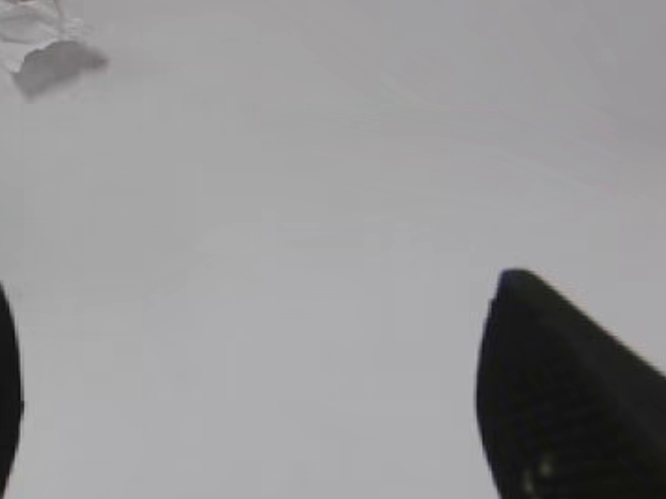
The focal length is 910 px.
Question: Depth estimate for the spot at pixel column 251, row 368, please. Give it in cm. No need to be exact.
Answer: Approx. 35 centimetres.

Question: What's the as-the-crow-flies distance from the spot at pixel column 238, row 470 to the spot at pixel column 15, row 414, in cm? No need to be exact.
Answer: Approx. 22 centimetres.

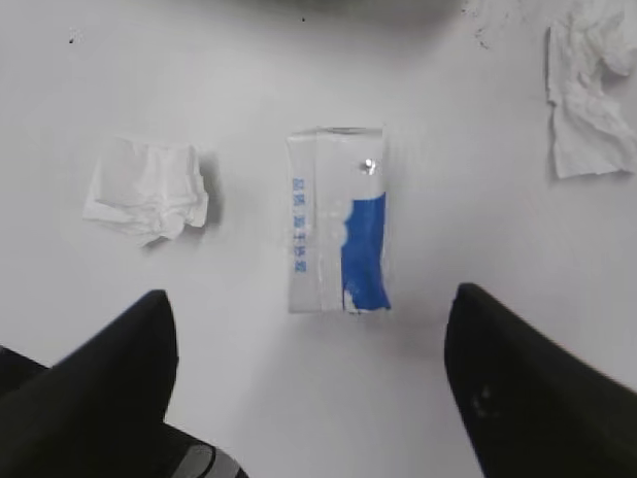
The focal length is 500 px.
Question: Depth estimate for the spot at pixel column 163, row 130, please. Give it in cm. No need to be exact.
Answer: Approx. 26 centimetres.

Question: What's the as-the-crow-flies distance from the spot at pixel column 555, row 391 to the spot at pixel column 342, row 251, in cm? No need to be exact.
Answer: Approx. 10 centimetres.

